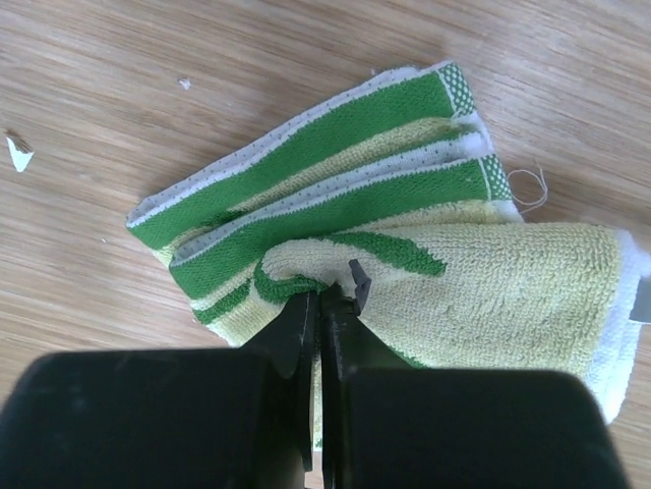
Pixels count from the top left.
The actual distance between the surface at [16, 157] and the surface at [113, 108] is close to 47 mm.
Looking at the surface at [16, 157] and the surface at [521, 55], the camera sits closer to the surface at [521, 55].
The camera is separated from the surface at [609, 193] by 128 mm.
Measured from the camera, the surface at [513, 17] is 101 mm away.
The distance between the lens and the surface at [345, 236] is 126 mm.
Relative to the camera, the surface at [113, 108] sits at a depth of 127 mm.
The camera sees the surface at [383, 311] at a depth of 124 mm.
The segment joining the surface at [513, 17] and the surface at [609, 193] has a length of 66 mm.
